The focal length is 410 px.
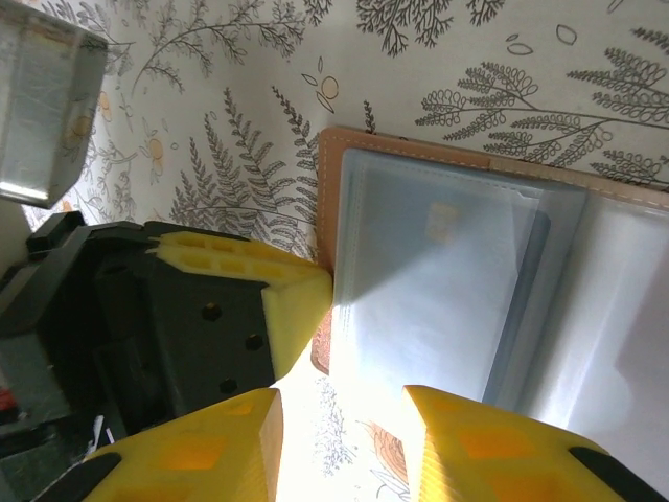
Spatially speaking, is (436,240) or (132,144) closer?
(436,240)

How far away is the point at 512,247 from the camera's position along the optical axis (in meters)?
0.101

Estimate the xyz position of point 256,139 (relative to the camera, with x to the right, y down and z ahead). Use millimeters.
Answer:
(-34, -46, 169)

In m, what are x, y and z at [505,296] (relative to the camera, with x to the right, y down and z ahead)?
(0.043, 0.012, 0.105)

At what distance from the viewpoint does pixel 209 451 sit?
0.068 metres

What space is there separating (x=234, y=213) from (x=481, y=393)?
131mm

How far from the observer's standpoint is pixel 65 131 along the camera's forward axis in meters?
0.095

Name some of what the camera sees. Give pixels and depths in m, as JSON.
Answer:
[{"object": "sleeved card", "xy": [439, 277], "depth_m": 0.116}]

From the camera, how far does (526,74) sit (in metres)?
0.101

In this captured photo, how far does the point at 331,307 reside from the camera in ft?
0.522

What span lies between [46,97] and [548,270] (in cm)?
12.3

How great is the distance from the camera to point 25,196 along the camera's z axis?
9.3cm

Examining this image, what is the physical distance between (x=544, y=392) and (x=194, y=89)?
0.596 feet

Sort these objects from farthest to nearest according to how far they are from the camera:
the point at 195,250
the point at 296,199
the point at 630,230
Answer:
the point at 296,199
the point at 195,250
the point at 630,230

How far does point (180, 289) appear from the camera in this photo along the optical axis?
0.374ft

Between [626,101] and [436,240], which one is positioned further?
[436,240]

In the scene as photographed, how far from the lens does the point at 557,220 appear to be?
3.69 inches

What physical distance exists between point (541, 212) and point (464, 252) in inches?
0.87
